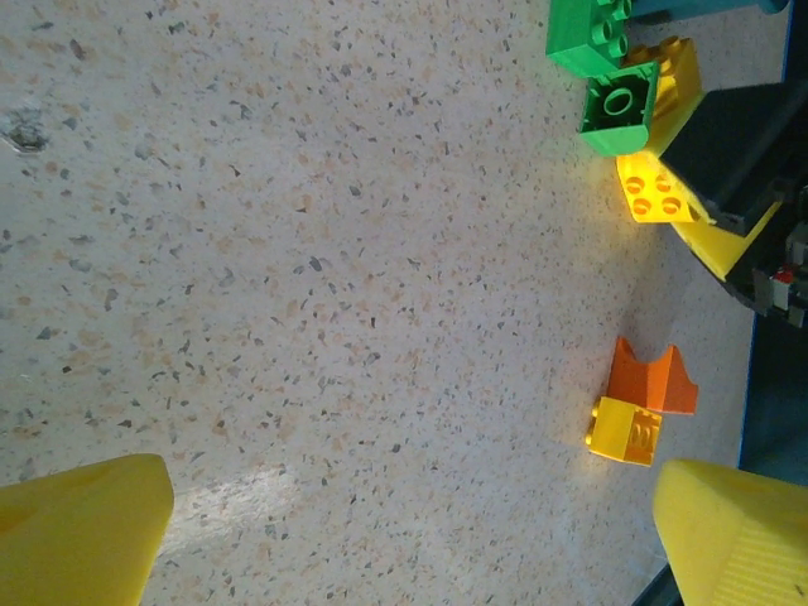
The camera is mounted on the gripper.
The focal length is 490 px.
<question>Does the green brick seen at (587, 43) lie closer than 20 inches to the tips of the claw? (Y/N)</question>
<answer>Y.</answer>
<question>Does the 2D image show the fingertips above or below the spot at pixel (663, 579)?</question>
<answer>Above.</answer>
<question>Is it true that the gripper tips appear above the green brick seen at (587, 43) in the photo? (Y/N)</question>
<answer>N.</answer>
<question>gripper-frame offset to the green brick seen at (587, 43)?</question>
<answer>2.8 inches to the right / 3.0 inches up / 6.4 inches forward.</answer>
